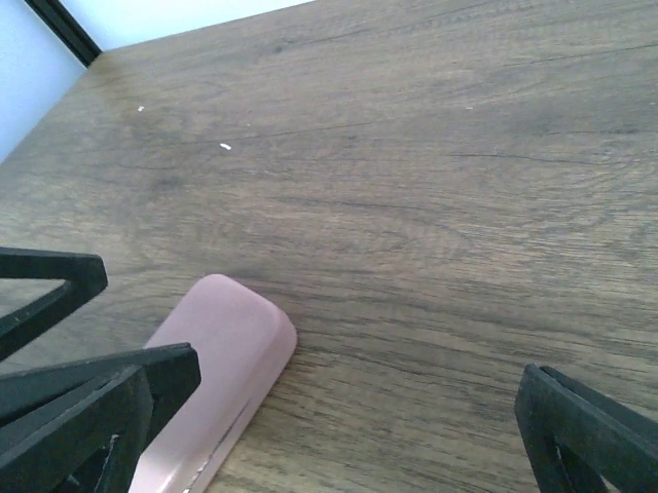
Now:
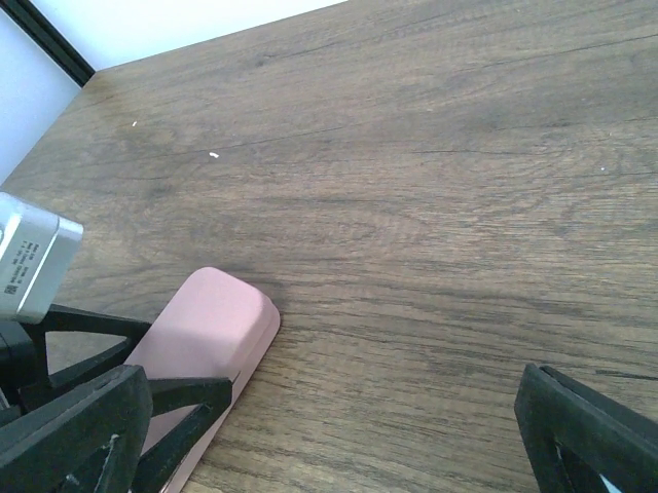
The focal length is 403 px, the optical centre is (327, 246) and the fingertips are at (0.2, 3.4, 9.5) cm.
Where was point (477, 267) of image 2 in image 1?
[529, 292]
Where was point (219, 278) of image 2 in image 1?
[229, 288]
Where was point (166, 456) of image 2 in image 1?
out of view
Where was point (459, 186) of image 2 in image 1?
[505, 196]
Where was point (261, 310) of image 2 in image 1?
[275, 327]
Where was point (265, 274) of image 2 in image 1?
[280, 283]
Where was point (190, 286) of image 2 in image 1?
[196, 294]
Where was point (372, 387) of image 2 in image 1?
[404, 427]
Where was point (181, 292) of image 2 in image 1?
[185, 301]
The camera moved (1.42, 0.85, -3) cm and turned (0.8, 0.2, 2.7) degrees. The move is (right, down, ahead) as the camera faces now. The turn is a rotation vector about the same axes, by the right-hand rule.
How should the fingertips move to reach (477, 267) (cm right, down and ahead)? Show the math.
In image 1: (529, 292)
Lens distortion: small
Without the rotation = (529, 292) rotated by (-0.8, -0.2, -2.7) degrees = (530, 288)
Shift in x = 530 - 477 = 53 px
Pixels from centre = 530 - 327 = 203 px
Depth = (focal length * move right - pixels from centre * move ahead) / shift = (403 * 1.42 - 203 * (-3)) / 53 = (572.26 - (-609)) / 53 = 1181.26 / 53 = 22.3 cm
Right of the camera = (x - centre x) * depth / focal length = (477 - 327) * 22.3 / 403 = 8.3 cm
Down from the camera = (y - centre y) * depth / focal length = (267 - 246) * 22.3 / 403 = 1.2 cm
Offset = (right, down, depth) - fingertips = (8.3, 1.2, 22.3) - (0.2, 3.4, 9.5) = (8.1, -2.2, 12.8) cm
Between the fingers? no
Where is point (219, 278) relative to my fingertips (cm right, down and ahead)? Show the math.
In image 1: (229, 288)
Lens distortion: small
Without the rotation = (229, 288) rotated by (-0.8, -0.2, -2.7) degrees = (230, 298)
Shift in y = 298 - 278 = 20 px
Pixels from centre = 298 - 246 = 52 px
Depth = (focal length * move down - pixels from centre * move ahead) / shift = (403 * 0.85 - 52 * (-3)) / 20 = (342.55 - (-156)) / 20 = 498.55 / 20 = 24.9 cm
Right of the camera = (x - centre x) * depth / focal length = (219 - 327) * 24.9 / 403 = -6.7 cm
Down from the camera = (y - centre y) * depth / focal length = (278 - 246) * 24.9 / 403 = 2.0 cm
Offset = (right, down, depth) - fingertips = (-6.7, 2.0, 24.9) - (0.2, 3.4, 9.5) = (-6.9, -1.4, 15.4) cm
Between the fingers? no
